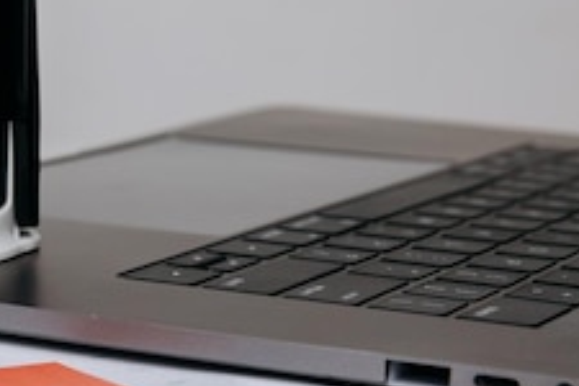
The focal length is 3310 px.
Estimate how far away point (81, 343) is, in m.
0.701
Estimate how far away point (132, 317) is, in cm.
69.6
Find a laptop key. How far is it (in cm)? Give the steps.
Pixel: (268, 276)
Edge pixels: (202, 286), (333, 266)
Apparent size = √((333 - 202)² + (286 - 266)²) = 133 px
Physical size ≈ 2.9 cm
Distance from the camera = focal length · physical size / apparent size = 3310 · 2.9 / 133 = 72.2 cm
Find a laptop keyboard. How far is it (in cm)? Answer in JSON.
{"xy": [472, 240], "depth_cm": 78.0}
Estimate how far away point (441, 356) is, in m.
0.663
